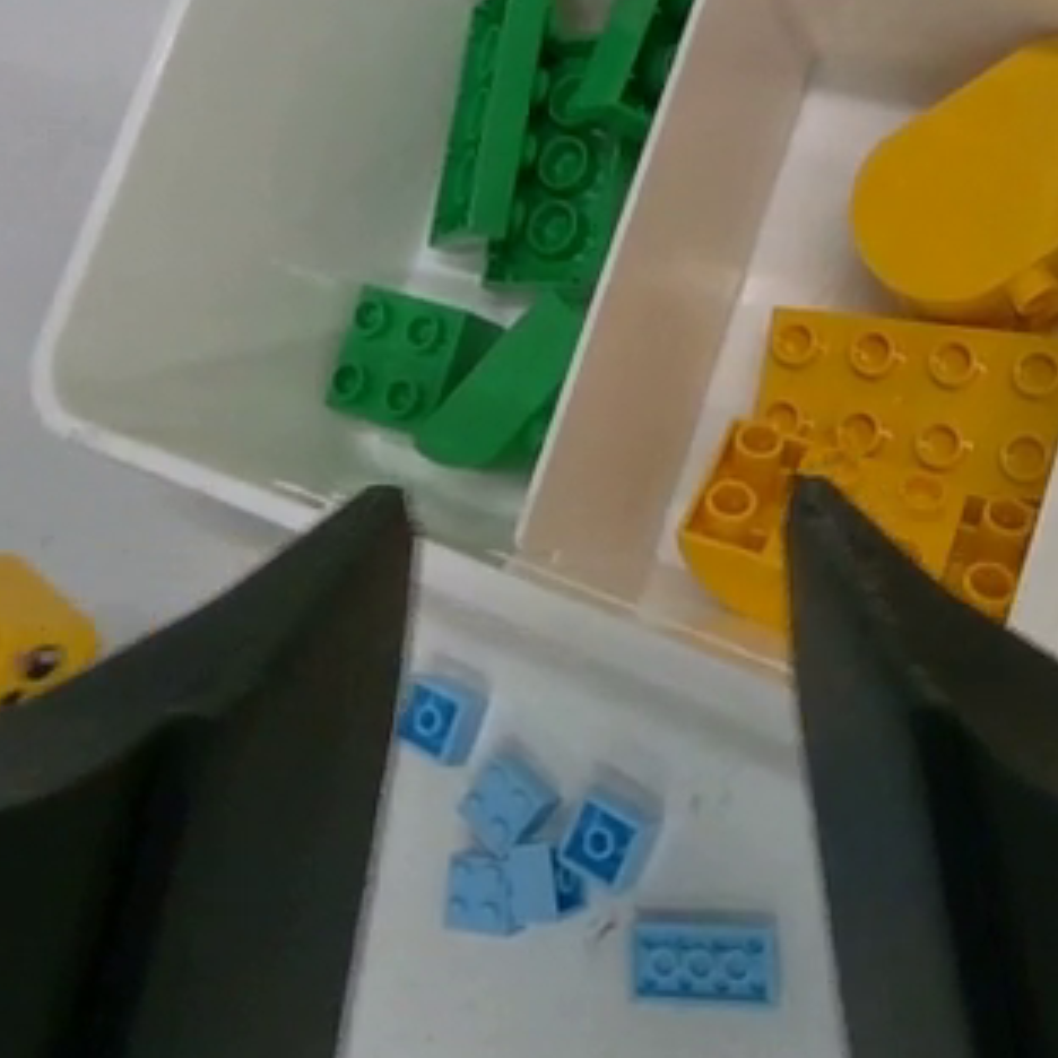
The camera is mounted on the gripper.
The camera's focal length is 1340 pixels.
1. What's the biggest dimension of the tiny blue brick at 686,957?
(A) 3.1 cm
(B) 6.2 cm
(A) 3.1 cm
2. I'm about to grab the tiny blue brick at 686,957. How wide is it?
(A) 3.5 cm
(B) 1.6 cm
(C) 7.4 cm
(B) 1.6 cm
